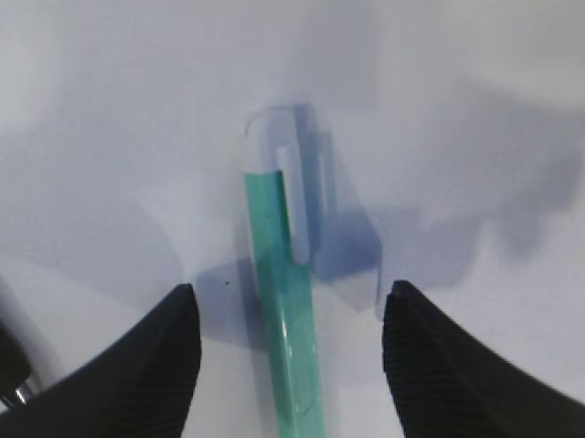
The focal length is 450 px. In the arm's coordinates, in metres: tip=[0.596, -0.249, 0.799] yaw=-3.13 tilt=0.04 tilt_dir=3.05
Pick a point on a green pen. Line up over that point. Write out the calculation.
Green pen: at (272, 172)
Spot straight below the gripper: (290, 295)
Gap right in the image: about -0.004 m
Gap up in the image: about 0.037 m
Image right, in the arm's axes = (cos(yaw), sin(yaw)) = (cos(-3.13), sin(-3.13)) = (-1.000, -0.012)
Image up, in the arm's axes = (-sin(yaw), cos(yaw)) = (0.012, -1.000)
Move = gap right * image right + gap up * image up = -0.004 * (-1.000, -0.012) + 0.037 * (0.012, -1.000) = (0.004, -0.037) m
Target = tip + move = (0.596, -0.249) + (0.004, -0.037) = (0.600, -0.286) m
Distance to move = sqrt(0.004^2 + (-0.037)^2) = 0.037 m
Lined up before moving (within 0.02 m)? 0.037 >= 0.02, so no
